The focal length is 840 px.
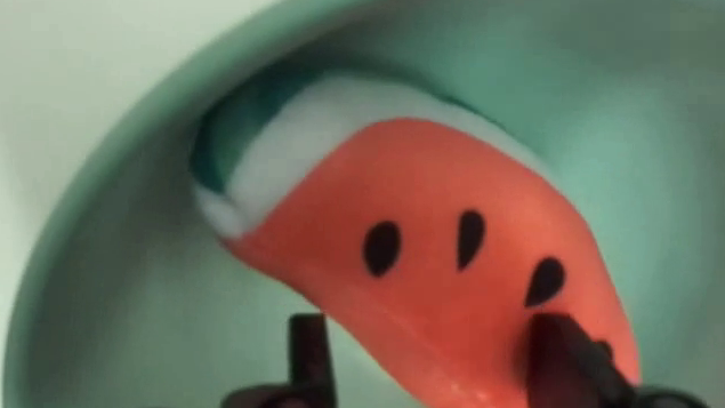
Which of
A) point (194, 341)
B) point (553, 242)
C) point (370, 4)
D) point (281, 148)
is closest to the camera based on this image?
point (370, 4)

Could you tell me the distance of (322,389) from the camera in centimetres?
13.1

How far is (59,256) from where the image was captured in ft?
0.382

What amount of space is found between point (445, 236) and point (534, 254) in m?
0.019

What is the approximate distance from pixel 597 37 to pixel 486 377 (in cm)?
6.8

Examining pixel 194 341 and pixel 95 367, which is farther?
pixel 194 341

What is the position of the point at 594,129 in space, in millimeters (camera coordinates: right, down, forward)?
(49, -16, 189)

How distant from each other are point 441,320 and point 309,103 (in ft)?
0.158

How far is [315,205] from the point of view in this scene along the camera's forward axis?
5.64 inches

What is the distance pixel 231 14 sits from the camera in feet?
0.618

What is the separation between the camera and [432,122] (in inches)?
6.07

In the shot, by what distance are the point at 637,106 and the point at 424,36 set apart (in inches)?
1.91

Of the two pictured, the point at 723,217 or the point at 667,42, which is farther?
the point at 723,217

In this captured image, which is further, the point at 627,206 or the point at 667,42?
the point at 627,206

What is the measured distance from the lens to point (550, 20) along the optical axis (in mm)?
164

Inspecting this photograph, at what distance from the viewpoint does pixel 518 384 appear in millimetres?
166

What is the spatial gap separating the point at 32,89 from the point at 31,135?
11mm

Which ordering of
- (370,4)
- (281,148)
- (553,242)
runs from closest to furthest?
(370,4) < (281,148) < (553,242)

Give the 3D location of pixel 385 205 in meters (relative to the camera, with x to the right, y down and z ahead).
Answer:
(0.004, 0.000, 0.149)

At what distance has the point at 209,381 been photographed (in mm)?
188

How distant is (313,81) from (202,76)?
4.0 centimetres

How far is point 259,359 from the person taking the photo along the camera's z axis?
0.201m

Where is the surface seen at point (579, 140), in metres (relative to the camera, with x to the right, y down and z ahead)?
(0.047, -0.014, 0.192)
